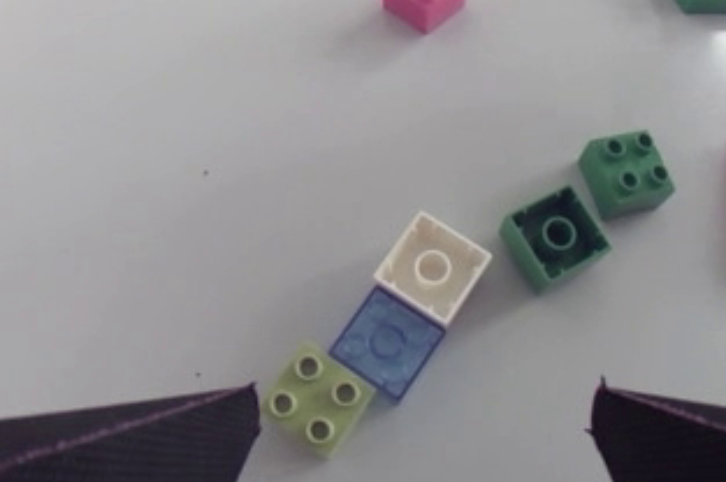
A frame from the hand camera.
Prompt: Edge to edge, how wide is the blue brick?
Response: The blue brick is roughly 0.031 m across.

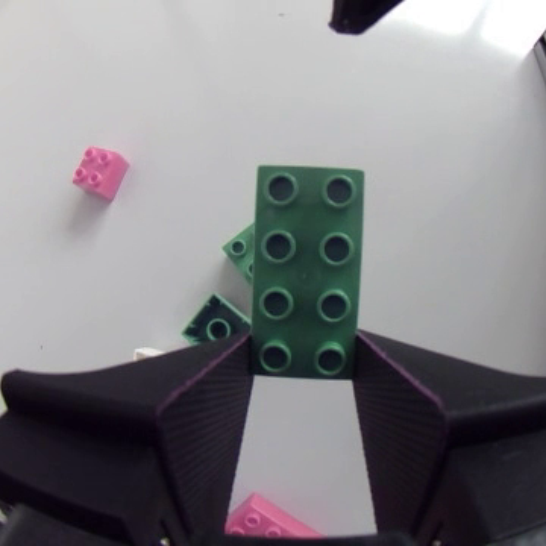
Prompt: Edge to edge, how wide is the long green brick?
Response: The long green brick is roughly 0.029 m across.

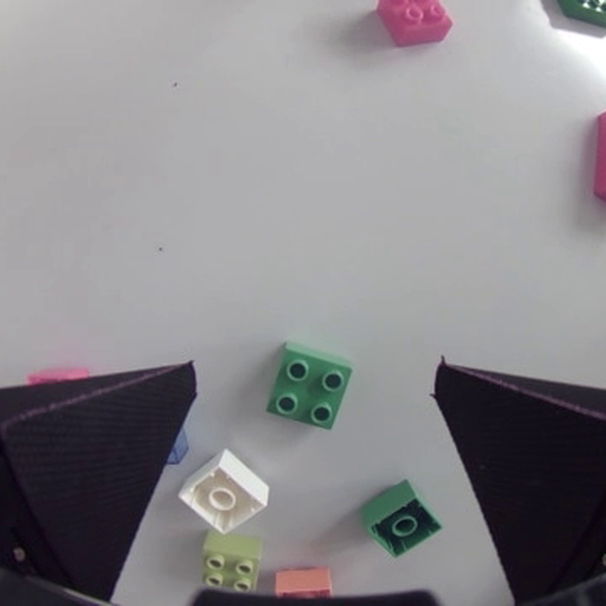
Prompt: Edge to edge, how wide is the small green brick?
Response: The small green brick is roughly 0.030 m across.

